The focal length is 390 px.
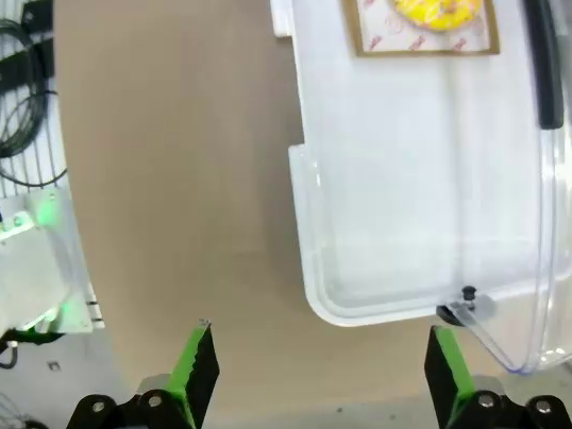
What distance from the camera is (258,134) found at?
1.167 ft

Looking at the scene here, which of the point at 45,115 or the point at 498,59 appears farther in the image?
the point at 45,115

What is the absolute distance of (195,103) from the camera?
35.2cm

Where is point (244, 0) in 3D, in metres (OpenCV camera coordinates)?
(-0.042, -0.206, 0.329)

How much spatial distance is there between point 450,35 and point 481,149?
0.380 feet

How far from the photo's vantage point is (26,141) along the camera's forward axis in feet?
1.649

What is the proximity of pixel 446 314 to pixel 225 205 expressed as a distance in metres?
0.241

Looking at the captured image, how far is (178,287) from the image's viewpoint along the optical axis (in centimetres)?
39.1

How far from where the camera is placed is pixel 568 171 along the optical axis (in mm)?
337

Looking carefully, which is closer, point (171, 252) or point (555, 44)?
point (555, 44)

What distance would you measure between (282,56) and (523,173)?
10.68 inches

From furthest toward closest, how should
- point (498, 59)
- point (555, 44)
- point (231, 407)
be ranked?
point (231, 407), point (498, 59), point (555, 44)

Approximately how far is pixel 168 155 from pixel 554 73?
1.075 ft

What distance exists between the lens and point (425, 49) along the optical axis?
0.324 metres

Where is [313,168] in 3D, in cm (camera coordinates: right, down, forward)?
(2.4, -4.1, 34.2)

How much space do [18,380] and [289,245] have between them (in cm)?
189.7

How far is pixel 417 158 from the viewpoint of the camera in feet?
1.138

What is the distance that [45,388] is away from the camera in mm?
1456

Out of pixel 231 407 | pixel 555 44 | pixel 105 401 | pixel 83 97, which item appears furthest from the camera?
pixel 231 407

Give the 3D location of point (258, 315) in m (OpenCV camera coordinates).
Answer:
(-0.029, 0.106, 0.394)

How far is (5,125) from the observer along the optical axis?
0.495 meters

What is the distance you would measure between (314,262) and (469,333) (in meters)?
0.208

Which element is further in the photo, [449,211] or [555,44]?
[449,211]
